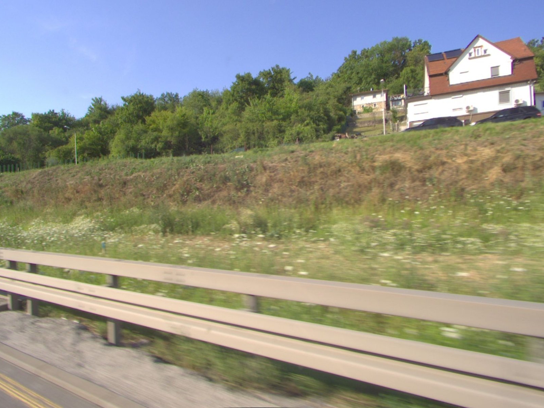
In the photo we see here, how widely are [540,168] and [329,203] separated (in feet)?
33.2

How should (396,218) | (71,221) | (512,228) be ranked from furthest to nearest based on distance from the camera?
(71,221)
(396,218)
(512,228)

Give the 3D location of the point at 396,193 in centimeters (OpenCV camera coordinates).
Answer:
(650, -51, 1774)

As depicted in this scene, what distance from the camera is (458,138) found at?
21154 millimetres

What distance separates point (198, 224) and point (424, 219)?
1077 centimetres

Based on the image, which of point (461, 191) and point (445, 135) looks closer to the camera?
point (461, 191)

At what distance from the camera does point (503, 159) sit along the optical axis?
17326mm

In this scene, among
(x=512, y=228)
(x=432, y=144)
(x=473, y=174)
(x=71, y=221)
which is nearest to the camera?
(x=512, y=228)

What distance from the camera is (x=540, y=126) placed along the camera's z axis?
70.0 feet

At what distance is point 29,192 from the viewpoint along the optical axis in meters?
29.0

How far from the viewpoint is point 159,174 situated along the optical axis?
25.6 metres

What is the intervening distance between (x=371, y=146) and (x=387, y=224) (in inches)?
451

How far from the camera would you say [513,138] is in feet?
64.8

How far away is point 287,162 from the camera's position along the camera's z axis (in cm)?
2246

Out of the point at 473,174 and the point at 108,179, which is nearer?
the point at 473,174

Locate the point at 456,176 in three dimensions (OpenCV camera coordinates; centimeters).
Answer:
(955, -135, 1776)

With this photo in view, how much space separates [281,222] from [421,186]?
7.79m

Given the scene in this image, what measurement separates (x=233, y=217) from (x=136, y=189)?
10.7 metres

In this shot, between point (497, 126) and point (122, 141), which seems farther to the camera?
point (122, 141)

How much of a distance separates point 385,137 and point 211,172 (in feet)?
42.9

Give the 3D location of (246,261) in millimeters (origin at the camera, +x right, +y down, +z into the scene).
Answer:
(-587, 1259, 7547)

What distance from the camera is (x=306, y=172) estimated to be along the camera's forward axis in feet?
67.3

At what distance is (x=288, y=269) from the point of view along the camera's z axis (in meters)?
8.08
